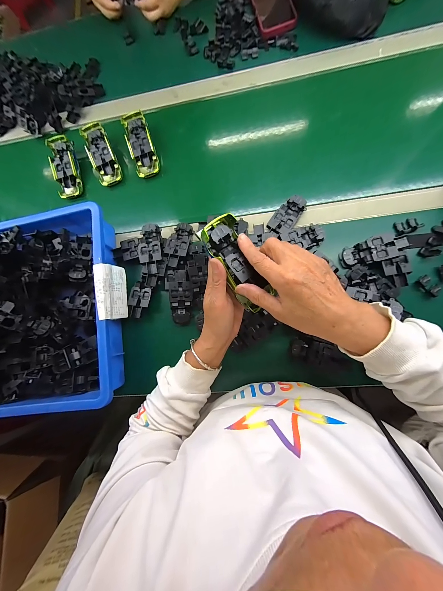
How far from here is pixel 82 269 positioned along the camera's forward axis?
0.425 metres

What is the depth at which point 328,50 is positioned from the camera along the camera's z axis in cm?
45.8

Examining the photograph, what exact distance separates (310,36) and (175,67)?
319mm

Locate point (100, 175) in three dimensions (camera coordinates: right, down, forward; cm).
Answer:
(-28.0, -27.8, 48.1)

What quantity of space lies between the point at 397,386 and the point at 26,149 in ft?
3.761

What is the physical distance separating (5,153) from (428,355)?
116.6 centimetres

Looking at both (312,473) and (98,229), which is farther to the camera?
(98,229)

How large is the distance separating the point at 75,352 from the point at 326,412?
16.67 inches

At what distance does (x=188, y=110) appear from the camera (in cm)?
47.7

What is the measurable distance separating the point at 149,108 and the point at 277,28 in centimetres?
33.4

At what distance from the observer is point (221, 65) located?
0.477 metres

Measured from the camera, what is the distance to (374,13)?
1.401ft

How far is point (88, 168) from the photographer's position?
49.4 centimetres

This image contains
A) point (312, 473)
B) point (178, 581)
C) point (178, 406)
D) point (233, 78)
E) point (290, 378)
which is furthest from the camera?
point (233, 78)

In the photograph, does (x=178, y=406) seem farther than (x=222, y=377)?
No

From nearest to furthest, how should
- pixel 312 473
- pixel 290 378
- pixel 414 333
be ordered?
pixel 312 473 → pixel 414 333 → pixel 290 378

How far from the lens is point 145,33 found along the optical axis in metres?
0.535

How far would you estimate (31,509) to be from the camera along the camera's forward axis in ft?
2.559

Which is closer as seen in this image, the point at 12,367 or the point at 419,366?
the point at 419,366

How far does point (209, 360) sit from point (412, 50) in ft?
2.405

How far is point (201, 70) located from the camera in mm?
489

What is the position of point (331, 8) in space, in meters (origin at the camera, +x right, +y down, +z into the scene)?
(0.218, -0.568, 0.411)

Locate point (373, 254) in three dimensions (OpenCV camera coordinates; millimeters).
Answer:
(262, -70, 357)
